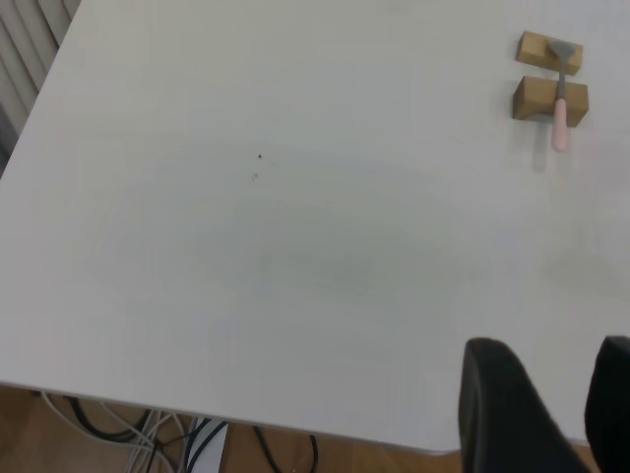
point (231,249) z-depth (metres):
0.515
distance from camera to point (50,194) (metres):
0.534
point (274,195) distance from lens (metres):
0.540
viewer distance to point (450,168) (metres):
0.558
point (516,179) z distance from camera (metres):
0.555
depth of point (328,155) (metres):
0.561
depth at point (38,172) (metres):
0.543
